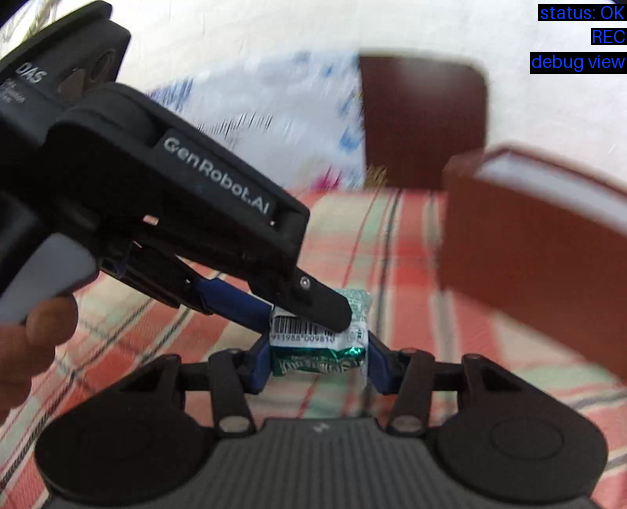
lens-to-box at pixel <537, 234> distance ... 14 centimeters.
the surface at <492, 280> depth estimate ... 18 centimeters.
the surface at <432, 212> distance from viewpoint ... 35 centimeters.
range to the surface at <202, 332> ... 20 centimeters.
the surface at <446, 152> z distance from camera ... 40 centimeters.
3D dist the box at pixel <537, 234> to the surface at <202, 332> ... 24 centimeters.
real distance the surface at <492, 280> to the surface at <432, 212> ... 18 centimeters.
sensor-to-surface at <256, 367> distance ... 9 centimeters.
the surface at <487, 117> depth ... 36 centimeters.
